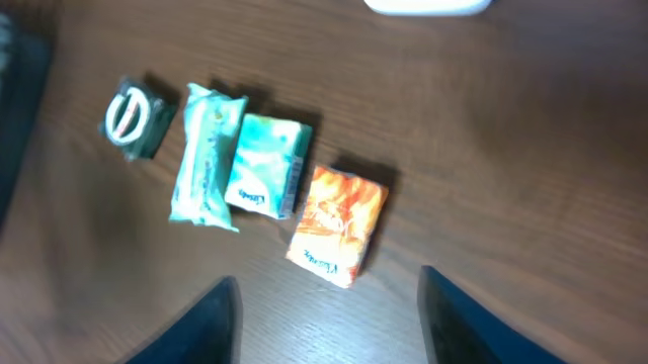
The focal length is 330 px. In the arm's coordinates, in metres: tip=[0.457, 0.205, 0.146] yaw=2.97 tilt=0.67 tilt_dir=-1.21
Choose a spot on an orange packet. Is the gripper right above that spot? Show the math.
Orange packet: pixel (345, 201)
Where the gripper would land: (399, 256)
Error right in the picture ≈ -0.030 m
Error up in the picture ≈ 0.037 m
Picture right, in the arm's axes = (cos(yaw), sin(yaw)) = (cos(2.97), sin(2.97)) = (-0.985, 0.171)
Picture up, in the arm's axes = (-sin(yaw), cos(yaw)) = (-0.171, -0.985)
Move = error right × picture right + error up × picture up = -0.030 × (-0.985, 0.171) + 0.037 × (-0.171, -0.985) = (0.023, -0.042) m
Target = tip + move = (0.457, 0.205) + (0.023, -0.042) = (0.480, 0.163) m
Distance to move = √(0.023² + (-0.042)²) = 0.048 m
Lined up (within 0.02 m)? 0.048 ≥ 0.02, so no
